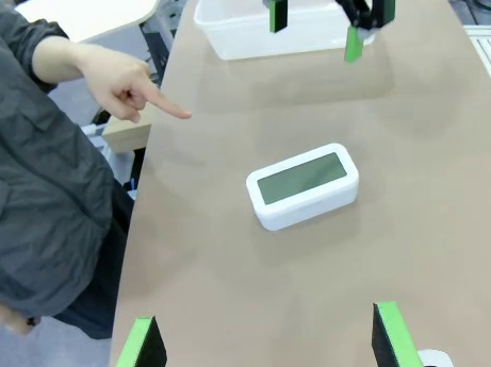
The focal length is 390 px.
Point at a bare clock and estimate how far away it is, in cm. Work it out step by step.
Pixel: (303, 183)
Endpoints: (253, 205), (355, 167)
Size in pixels = sqrt((355 - 253)^2 + (205 - 167)^2) = 109 px
Actual size ≈ 13.5 cm
Depth = focal length * actual size / size in pixels = 390 * 13.5 / 109 = 48.3 cm
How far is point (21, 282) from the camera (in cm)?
49.5
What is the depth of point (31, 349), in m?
1.512
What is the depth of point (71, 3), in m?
1.061
